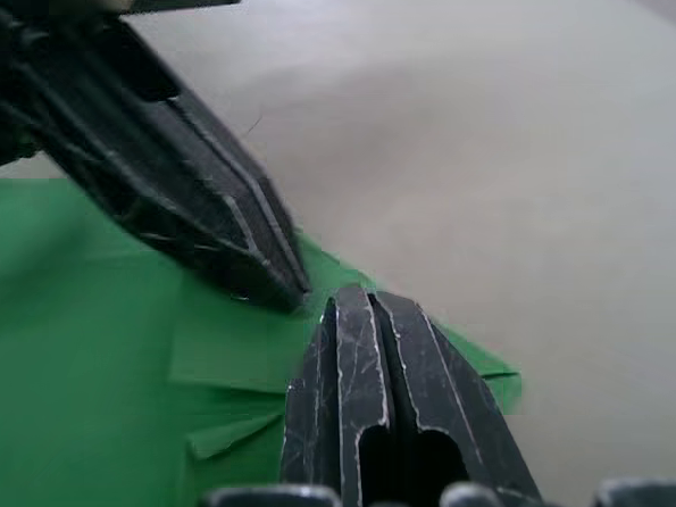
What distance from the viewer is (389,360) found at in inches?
2.76

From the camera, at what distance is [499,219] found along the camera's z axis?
0.440 feet

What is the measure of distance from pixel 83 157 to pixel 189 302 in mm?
39

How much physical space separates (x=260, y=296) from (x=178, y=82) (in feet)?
0.170

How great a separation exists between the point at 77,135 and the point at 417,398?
7.9 cm

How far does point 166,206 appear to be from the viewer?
87 millimetres

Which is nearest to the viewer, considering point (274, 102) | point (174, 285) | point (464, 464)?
point (464, 464)

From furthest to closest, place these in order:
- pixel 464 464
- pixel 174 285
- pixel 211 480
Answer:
1. pixel 174 285
2. pixel 211 480
3. pixel 464 464

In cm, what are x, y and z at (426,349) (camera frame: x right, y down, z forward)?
(1.4, 1.5, 7.0)

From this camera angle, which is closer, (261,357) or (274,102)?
(261,357)

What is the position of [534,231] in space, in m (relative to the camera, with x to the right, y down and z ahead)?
(0.059, -0.007, 0.132)

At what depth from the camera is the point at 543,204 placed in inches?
5.49

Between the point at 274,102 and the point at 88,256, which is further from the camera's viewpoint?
the point at 274,102

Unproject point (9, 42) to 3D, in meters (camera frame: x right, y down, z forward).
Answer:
(-0.063, -0.040, 0.084)

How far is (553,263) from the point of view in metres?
0.125

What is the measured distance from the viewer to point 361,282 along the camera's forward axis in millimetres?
116

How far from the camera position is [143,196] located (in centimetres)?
8.6

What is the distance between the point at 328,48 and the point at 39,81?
131mm

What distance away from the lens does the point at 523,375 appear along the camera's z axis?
0.338 feet

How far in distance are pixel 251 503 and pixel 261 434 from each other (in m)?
0.045

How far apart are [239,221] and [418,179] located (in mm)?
70

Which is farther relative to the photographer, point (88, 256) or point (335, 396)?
point (88, 256)

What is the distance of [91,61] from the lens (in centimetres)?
9.2
